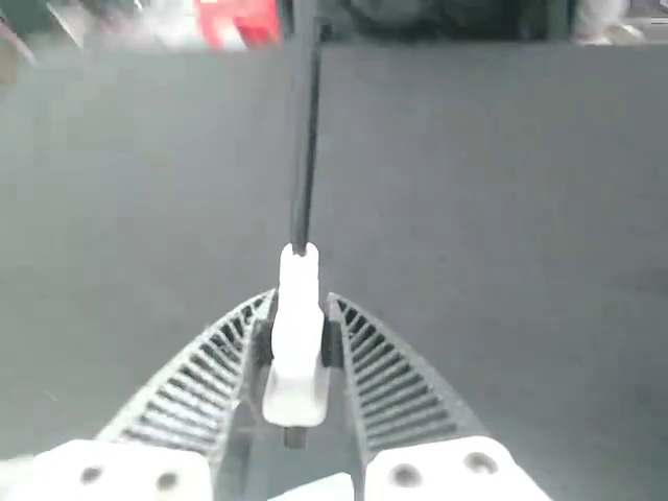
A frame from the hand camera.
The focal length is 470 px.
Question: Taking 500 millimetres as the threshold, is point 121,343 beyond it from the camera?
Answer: No.

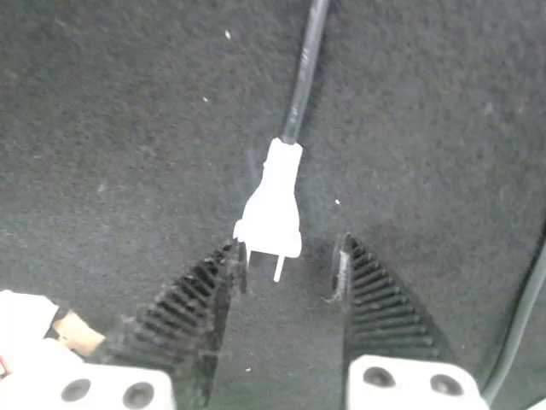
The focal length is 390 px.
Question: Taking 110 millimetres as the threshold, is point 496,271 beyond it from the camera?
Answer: Yes.

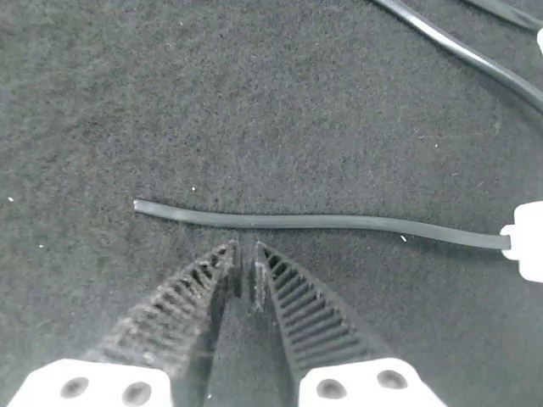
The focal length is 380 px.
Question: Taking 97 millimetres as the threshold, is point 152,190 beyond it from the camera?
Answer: Yes.

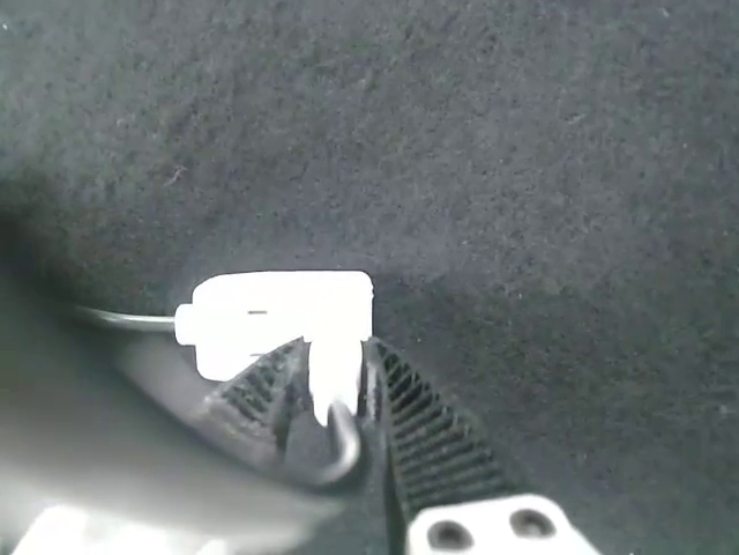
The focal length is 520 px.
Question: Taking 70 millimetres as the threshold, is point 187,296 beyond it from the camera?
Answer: Yes.

